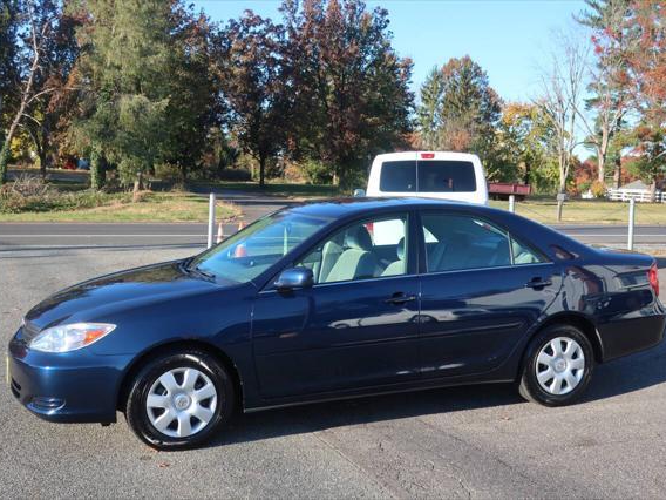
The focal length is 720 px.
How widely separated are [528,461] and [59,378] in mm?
2857

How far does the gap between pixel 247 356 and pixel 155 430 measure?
71cm

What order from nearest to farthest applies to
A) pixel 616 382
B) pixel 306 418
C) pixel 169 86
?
pixel 306 418 → pixel 616 382 → pixel 169 86

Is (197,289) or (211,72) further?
(211,72)

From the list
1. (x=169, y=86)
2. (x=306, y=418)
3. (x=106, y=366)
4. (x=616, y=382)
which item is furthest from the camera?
(x=169, y=86)

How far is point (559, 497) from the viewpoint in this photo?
3.91 meters

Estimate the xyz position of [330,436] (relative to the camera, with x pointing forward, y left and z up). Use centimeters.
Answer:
(480, 2, -123)

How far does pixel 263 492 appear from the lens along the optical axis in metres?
3.90

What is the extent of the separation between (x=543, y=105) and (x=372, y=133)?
14733mm

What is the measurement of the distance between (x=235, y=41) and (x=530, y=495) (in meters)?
50.1

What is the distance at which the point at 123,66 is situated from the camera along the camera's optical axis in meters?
35.1

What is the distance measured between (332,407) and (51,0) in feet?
143

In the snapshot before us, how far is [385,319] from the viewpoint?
4.86m

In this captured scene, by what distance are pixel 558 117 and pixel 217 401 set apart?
128 feet

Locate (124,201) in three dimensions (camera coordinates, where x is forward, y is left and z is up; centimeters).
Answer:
(3363, 965, 226)

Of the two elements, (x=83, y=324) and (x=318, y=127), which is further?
(x=318, y=127)

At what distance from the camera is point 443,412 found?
5.31m

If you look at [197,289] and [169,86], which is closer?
[197,289]

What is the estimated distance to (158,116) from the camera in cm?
3562

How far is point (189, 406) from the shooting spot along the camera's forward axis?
4.50m

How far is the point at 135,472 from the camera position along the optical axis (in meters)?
4.16

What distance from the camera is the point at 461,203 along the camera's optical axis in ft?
18.1

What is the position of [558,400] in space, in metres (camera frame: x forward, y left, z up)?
(5.44, -1.70, -1.14)
